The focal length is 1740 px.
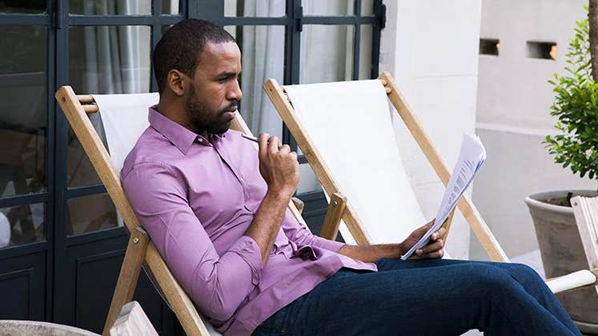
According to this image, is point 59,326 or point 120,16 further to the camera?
point 120,16

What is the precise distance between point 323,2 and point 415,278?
3412 millimetres

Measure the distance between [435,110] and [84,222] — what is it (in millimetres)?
2808

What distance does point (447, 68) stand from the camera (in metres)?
8.59

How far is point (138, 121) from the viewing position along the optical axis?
5.41 metres

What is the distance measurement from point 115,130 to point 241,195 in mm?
611

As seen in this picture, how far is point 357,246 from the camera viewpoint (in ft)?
17.4

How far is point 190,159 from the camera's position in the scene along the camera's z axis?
186 inches

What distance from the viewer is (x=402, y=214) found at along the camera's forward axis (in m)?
6.62

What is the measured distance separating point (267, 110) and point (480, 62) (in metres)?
7.28

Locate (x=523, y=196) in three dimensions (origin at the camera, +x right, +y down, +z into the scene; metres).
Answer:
(1.76, 0.22, 13.64)

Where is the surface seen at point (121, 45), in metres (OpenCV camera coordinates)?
(-0.64, -0.44, 6.26)

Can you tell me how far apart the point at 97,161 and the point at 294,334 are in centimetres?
82

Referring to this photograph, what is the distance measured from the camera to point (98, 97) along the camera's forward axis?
211 inches

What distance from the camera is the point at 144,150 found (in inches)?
186

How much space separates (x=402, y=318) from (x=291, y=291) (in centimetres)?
37

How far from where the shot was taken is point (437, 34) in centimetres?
844

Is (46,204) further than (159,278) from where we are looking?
Yes

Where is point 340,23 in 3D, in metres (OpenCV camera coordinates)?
(0.19, -0.65, 7.84)

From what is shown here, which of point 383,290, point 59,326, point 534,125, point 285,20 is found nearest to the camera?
point 59,326

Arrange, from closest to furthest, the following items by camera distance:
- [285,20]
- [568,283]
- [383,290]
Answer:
1. [383,290]
2. [568,283]
3. [285,20]

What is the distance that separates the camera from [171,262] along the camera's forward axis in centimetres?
444
